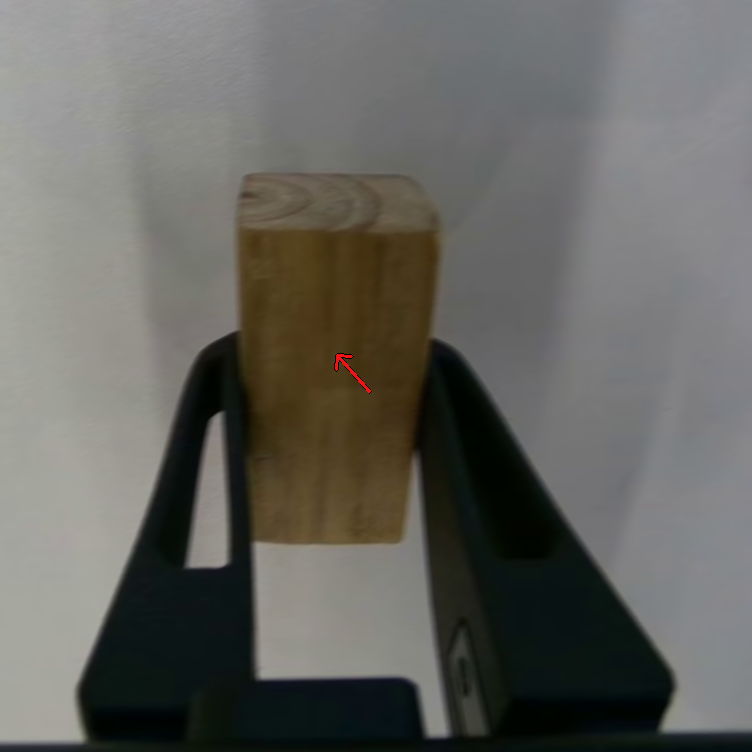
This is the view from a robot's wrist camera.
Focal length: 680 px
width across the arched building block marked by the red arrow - 2.8 cm
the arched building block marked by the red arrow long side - 6.3 cm
